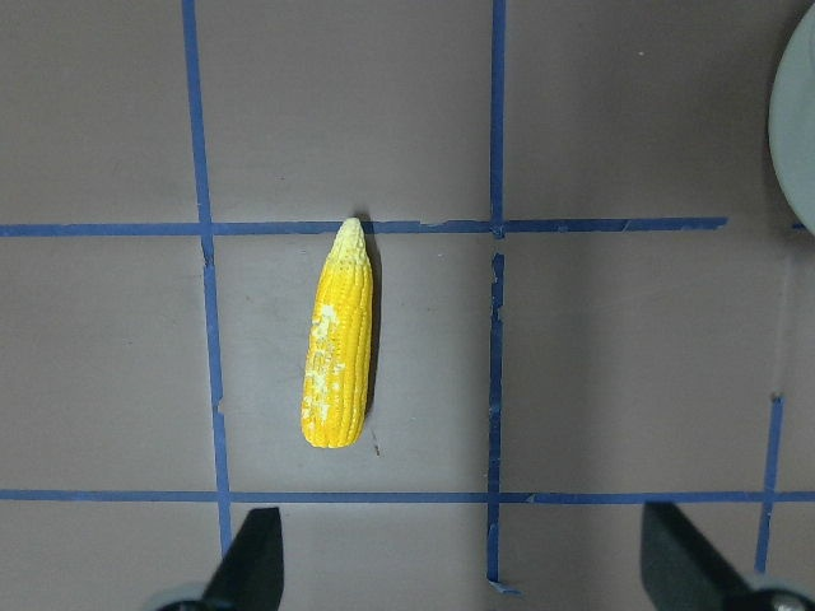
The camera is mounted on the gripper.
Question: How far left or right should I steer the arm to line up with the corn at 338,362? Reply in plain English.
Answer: To line the gripper up with the corn at 338,362, it needs to move 70 mm left.

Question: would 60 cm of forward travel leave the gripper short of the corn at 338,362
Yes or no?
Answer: no

